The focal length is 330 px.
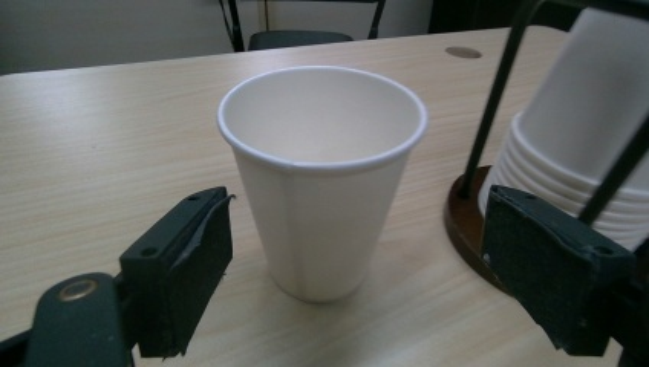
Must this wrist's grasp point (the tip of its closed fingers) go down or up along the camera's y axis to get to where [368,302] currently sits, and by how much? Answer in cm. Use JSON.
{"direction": "down", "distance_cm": 5.0}

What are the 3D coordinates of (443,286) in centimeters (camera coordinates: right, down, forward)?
(6.0, 5.3, 17.0)

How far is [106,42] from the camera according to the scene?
1.173 m

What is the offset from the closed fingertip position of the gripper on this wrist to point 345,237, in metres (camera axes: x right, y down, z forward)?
(-0.002, 0.013, 0.010)

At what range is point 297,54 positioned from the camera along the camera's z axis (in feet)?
1.391

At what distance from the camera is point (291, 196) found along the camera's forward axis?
10.5cm

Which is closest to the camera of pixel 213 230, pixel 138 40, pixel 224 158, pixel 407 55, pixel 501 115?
pixel 213 230

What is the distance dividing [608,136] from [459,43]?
0.416m

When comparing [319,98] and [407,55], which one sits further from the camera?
[407,55]

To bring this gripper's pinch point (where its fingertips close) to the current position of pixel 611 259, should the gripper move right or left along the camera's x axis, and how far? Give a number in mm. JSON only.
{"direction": "right", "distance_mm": 43}

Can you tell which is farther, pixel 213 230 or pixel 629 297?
pixel 213 230

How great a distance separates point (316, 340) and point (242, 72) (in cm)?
30.9

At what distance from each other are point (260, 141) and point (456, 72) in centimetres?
33.3

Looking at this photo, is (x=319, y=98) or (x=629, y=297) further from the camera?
(x=319, y=98)

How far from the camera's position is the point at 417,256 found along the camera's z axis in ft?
0.603

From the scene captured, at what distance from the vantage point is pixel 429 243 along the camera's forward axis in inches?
7.53

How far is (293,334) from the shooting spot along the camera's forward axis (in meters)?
0.148

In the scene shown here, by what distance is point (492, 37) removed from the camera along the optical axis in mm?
514

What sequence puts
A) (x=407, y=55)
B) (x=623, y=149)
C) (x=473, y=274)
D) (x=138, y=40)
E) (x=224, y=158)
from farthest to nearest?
(x=138, y=40)
(x=407, y=55)
(x=224, y=158)
(x=473, y=274)
(x=623, y=149)

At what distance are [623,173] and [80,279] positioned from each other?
16.1 centimetres

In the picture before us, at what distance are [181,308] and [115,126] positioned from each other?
263 mm

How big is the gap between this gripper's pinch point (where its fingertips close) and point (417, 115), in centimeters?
4.1

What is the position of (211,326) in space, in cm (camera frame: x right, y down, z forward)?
(-5.1, 6.4, 14.9)

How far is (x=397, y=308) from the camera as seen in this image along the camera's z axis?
6.27 inches

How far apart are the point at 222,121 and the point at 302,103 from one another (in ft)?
0.167

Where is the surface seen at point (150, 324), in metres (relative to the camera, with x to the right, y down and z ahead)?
(-0.035, 0.028, 0.066)

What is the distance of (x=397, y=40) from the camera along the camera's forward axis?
1.588ft
